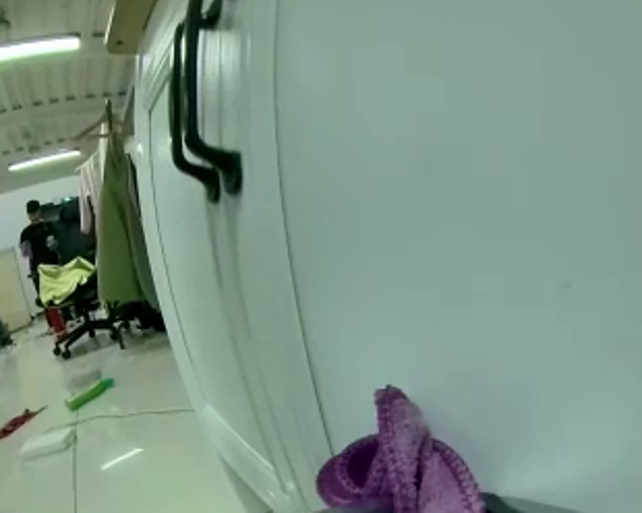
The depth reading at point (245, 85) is 14.7 cm.
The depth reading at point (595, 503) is 4.0 cm.
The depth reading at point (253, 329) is 17.6 cm.
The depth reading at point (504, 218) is 6.0 cm.
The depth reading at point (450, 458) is 7.3 cm.
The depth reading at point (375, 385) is 10.4 cm.
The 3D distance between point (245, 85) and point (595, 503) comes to 20.1 cm.
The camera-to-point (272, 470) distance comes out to 23.2 cm.
